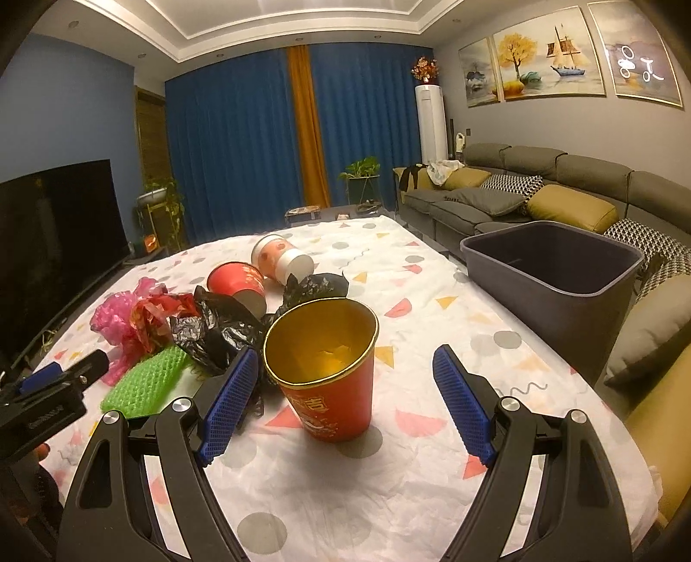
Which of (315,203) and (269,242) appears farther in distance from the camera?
(315,203)

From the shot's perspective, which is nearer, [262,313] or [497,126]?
[262,313]

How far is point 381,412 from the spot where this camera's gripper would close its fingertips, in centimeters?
8.6

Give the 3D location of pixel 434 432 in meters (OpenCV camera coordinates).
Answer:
(0.064, 0.105, 0.160)

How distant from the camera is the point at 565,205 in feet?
3.77

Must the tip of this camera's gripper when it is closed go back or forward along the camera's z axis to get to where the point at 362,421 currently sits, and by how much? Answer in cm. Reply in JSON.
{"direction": "forward", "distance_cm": 3.0}

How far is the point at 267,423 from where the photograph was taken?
0.597ft

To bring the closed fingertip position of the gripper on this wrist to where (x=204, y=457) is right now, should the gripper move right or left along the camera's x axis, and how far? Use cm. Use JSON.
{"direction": "left", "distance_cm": 4.0}

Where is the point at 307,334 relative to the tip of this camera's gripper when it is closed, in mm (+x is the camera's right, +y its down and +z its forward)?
(-26, -2, 50)

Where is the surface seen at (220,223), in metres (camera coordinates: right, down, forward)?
(-1.585, -0.779, 3.133)

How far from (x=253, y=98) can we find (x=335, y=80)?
1.03 metres

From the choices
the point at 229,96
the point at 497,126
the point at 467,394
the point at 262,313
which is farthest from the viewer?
the point at 229,96

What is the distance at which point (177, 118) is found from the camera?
2436mm

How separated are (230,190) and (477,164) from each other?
2.89 metres

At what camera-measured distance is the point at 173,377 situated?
8.63 inches

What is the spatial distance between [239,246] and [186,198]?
10.140 ft

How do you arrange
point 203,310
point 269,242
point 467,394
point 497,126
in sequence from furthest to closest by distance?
point 497,126 > point 269,242 > point 203,310 > point 467,394

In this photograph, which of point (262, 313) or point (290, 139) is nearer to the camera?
point (262, 313)

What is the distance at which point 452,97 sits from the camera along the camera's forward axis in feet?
8.43

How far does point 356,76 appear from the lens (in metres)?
2.62

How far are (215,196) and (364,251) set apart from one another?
318.1cm

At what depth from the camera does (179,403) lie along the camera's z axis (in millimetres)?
67

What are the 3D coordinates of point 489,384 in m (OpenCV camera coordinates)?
(0.052, 0.036, 0.080)

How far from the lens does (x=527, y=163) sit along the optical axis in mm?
1637

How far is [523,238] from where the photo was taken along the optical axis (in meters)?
0.38

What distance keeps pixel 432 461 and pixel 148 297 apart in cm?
31.8

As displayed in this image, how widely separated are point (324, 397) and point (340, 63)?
145.36 inches
